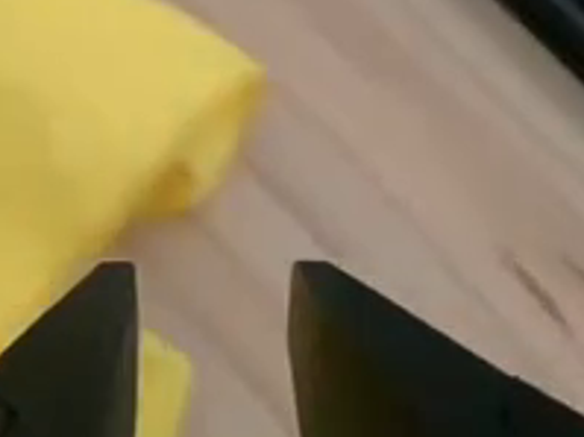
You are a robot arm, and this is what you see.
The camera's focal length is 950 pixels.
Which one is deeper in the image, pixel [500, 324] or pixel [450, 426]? pixel [500, 324]
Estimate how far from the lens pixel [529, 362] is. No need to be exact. 33 cm
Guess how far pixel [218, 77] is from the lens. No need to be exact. 29 cm
